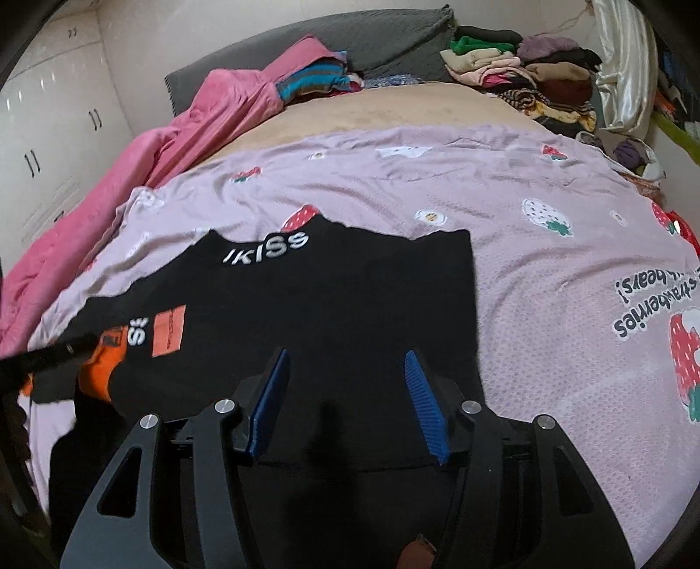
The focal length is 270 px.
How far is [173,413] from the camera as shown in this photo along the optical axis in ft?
0.492

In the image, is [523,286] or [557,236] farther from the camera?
[557,236]

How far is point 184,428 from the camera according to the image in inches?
2.64

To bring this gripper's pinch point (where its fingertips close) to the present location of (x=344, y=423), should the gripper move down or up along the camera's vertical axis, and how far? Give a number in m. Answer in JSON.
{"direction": "down", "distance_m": 0.041}

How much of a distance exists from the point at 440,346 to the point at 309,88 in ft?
5.023

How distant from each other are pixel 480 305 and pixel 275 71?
5.628 feet

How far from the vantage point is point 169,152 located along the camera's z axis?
0.687m

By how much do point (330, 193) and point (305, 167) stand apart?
129 mm

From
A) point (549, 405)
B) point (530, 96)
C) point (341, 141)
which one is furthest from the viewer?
point (530, 96)

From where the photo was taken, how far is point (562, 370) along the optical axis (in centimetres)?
13.2

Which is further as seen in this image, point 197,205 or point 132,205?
point 132,205

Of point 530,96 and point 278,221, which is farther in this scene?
point 530,96

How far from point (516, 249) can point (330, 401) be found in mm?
204

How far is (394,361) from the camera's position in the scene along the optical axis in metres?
0.158

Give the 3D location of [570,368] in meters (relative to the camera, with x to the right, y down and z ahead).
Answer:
(0.153, 0.056, 0.131)

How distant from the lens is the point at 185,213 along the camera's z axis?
1.253 ft

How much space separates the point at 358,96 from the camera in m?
1.051

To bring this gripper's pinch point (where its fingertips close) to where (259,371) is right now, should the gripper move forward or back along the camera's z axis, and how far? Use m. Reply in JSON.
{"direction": "forward", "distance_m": 0.038}

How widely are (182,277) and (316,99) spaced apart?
1.387 meters

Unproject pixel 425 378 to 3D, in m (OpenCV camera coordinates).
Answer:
(0.029, 0.034, 0.094)

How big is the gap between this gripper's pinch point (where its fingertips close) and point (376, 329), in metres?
0.049

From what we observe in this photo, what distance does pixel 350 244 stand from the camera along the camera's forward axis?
237mm

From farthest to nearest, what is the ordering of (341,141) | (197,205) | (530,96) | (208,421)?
(530,96) → (341,141) → (197,205) → (208,421)

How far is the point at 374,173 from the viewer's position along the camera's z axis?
34.7cm

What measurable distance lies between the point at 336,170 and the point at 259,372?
316 mm

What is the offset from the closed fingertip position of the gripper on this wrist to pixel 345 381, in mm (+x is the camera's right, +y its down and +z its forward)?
(-2, 20, 26)

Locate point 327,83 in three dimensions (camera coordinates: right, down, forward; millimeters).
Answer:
(-112, -1117, 1153)
